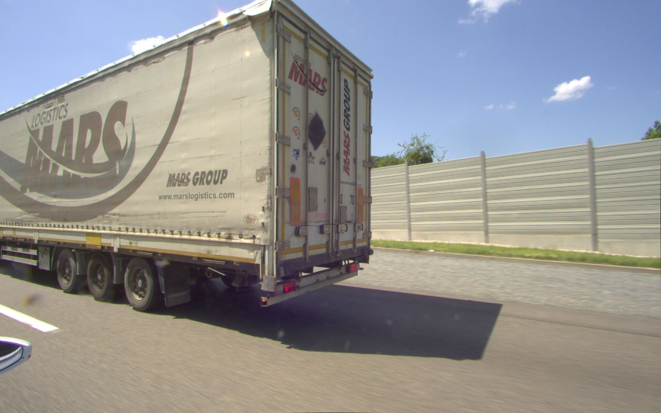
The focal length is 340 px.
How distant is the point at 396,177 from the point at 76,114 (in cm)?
1509

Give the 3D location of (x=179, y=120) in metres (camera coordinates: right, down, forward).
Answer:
(-2.12, -1.25, 4.75)

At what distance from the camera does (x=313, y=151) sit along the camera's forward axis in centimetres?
371

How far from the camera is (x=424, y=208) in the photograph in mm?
17835

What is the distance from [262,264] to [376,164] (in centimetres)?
243

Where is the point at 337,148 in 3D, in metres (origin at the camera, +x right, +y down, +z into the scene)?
(0.08, -0.78, 4.25)

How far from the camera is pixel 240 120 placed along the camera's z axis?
4.12 meters

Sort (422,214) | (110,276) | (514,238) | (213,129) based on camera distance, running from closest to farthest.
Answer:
(213,129) < (110,276) < (514,238) < (422,214)

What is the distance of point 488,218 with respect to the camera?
15.7 meters

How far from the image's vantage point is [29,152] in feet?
24.6

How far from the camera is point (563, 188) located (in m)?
13.8

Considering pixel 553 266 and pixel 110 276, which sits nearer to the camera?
pixel 110 276

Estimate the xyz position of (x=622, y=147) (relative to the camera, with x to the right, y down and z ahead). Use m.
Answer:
(10.84, -2.33, 12.55)

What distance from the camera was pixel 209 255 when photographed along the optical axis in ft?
14.6

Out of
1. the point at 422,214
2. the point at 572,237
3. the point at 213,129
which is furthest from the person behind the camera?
the point at 422,214

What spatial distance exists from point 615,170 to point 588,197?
1.23 m

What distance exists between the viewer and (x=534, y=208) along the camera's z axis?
14496mm

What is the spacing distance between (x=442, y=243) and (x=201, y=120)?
14.3 metres

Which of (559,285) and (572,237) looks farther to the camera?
(572,237)

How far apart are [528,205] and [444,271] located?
7.98m

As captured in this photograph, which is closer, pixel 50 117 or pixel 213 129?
pixel 213 129

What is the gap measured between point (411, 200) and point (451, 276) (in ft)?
33.9

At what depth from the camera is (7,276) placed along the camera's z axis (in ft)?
28.1
